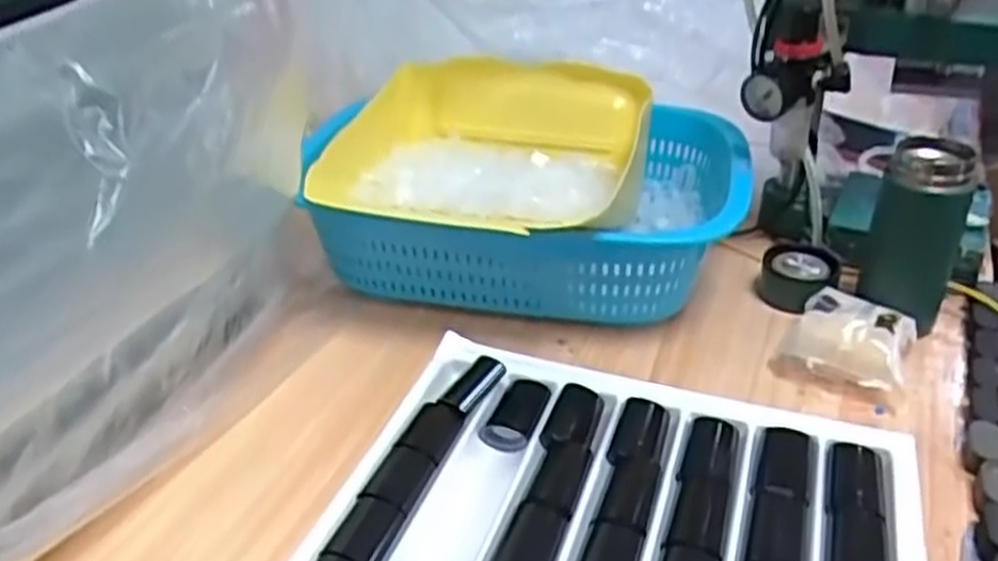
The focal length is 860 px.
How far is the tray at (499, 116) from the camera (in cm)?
77.2
